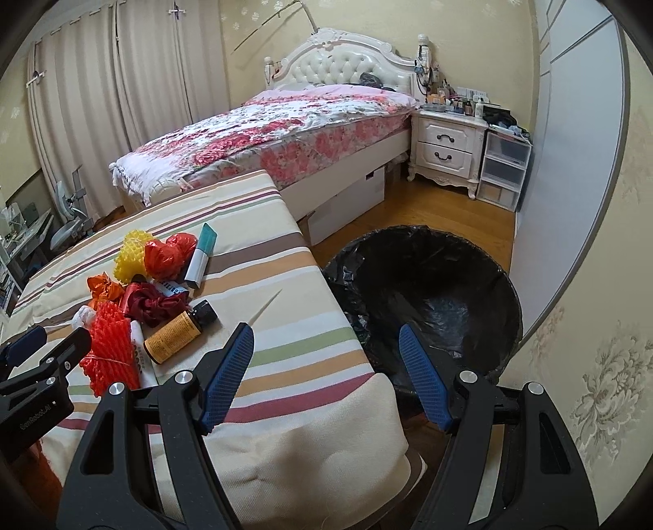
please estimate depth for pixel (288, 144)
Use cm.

About 83 cm.

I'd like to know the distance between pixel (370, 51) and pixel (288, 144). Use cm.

My estimate is 166 cm.

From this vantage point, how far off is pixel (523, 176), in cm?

I'd estimate 122 cm.

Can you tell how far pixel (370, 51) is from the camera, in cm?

It's roughly 157 cm from the lens.

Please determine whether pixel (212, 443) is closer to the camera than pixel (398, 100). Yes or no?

Yes

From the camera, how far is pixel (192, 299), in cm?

Estimated at 22 cm.

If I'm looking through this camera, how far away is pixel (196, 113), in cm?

I'd estimate 236 cm.

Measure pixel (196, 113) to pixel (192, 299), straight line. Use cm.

They're about 318 cm apart.

